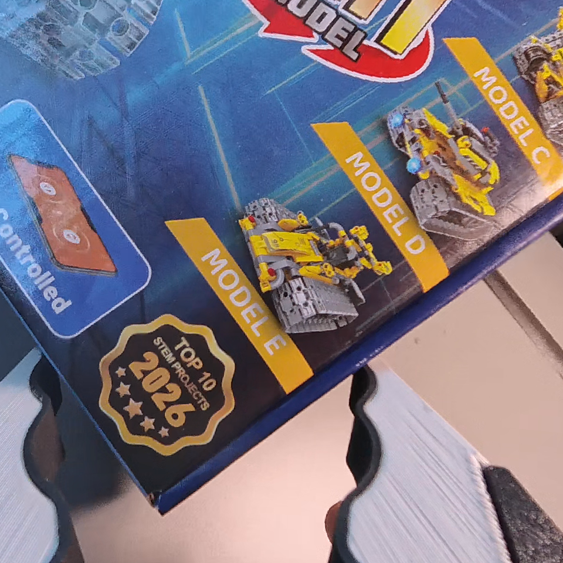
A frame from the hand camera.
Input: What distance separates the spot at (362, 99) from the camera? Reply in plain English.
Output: Looking through the camera, the spot at (362, 99) is about 0.130 meters away.
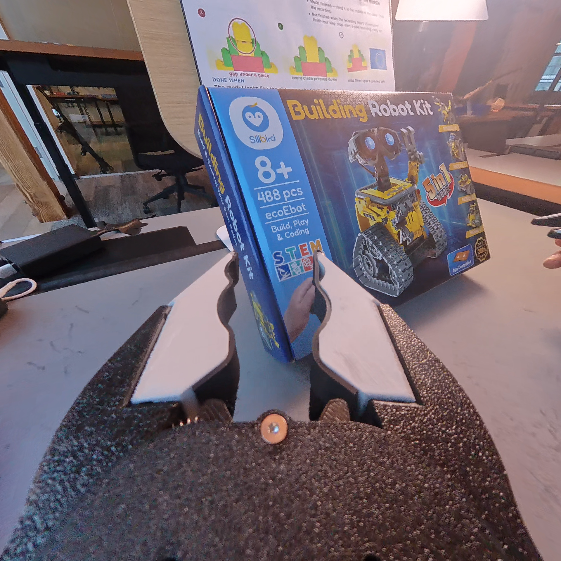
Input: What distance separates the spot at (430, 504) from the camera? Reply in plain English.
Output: Looking through the camera, the spot at (430, 504) is about 0.042 meters away.
